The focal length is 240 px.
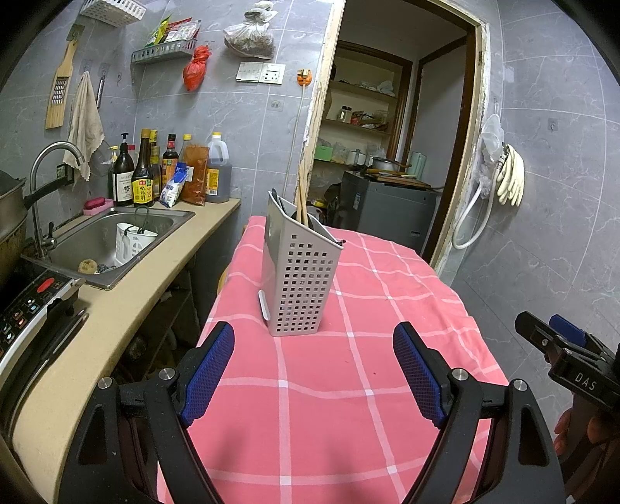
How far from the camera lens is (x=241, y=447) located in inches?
6.09

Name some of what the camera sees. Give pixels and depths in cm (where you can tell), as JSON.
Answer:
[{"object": "induction cooker", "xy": [27, 314]}, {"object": "steel sink", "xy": [112, 237], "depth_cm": 56.4}, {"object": "pink checked tablecloth", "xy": [329, 407], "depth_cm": 21.8}, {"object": "grey perforated utensil holder", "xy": [298, 279], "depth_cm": 27.1}, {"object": "tap", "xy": [33, 174]}, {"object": "counter", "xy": [128, 306], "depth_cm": 26.8}]

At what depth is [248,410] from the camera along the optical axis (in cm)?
19.1

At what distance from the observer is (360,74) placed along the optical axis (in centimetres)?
163.9

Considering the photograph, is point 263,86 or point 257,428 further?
point 263,86

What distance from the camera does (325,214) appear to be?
1992mm

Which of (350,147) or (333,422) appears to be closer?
(333,422)

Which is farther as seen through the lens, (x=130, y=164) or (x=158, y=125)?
(x=158, y=125)

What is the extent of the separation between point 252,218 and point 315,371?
455 millimetres

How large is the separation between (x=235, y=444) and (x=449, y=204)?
116.8 cm

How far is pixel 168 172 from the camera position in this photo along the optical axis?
72.1 centimetres

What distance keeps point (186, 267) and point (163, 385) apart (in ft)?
3.000

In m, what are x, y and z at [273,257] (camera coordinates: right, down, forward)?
(-0.044, -0.005, 0.274)

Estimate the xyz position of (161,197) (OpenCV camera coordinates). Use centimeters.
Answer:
(-52.6, -22.3, 68.9)

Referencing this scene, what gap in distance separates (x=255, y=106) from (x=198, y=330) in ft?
3.348

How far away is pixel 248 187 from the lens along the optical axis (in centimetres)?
84.7

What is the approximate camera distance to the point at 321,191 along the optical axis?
6.935 feet

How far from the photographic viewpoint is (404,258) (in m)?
0.634
